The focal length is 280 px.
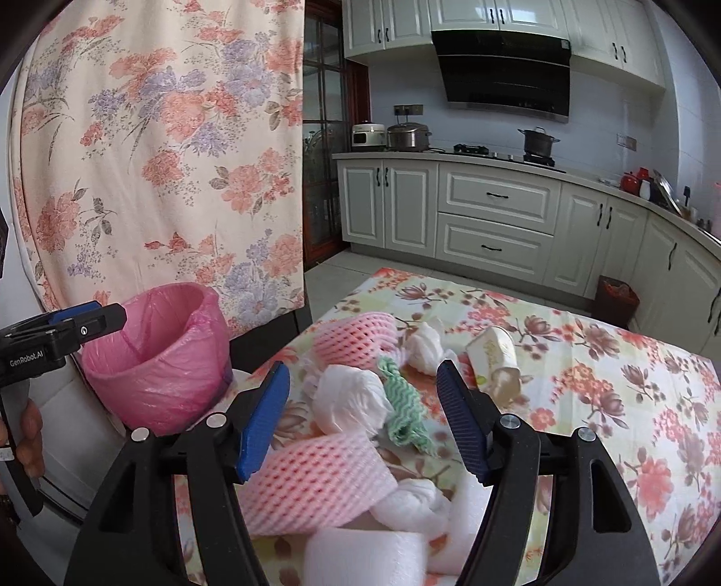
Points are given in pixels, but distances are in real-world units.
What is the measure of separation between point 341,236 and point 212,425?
2.295m

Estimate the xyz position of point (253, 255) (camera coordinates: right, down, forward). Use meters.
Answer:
(-0.265, -0.103, 0.637)

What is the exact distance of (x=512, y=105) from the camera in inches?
53.59

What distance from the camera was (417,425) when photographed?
234mm

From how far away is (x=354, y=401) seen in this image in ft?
0.713

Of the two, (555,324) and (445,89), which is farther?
(445,89)

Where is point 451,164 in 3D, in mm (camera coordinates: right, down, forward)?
(526, -785, 1442)

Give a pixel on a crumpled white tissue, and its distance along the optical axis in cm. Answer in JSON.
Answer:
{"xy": [347, 397], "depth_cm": 22.2}

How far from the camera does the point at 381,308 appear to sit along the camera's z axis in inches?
17.49

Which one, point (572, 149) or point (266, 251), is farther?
point (572, 149)

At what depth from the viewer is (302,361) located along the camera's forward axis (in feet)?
1.152

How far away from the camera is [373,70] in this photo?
1.810 m

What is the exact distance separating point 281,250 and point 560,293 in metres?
1.602

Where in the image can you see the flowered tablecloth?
[631,406]

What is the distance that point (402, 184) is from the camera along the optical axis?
1678 millimetres

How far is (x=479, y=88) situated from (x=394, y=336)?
1.985 m

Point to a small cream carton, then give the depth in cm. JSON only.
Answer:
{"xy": [495, 361], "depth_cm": 27.0}

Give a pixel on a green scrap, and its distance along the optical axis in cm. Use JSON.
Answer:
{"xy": [401, 406], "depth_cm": 24.6}

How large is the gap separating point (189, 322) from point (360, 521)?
291 millimetres

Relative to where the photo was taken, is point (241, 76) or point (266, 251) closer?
point (241, 76)

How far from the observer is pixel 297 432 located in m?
0.261
